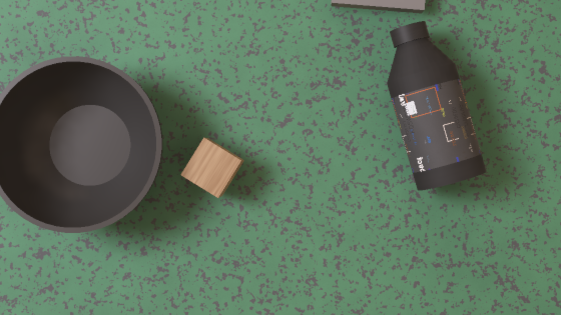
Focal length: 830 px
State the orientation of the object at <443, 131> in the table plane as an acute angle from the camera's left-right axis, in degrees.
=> 74
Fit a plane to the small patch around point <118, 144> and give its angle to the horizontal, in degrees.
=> 0
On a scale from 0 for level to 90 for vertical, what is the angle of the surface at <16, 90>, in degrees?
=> 81
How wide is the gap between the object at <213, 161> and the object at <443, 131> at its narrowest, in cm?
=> 13.0
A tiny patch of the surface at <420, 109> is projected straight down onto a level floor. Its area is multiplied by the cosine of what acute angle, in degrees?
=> 26
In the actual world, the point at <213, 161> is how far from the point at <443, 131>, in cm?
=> 18.3
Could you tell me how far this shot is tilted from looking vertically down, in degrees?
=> 1
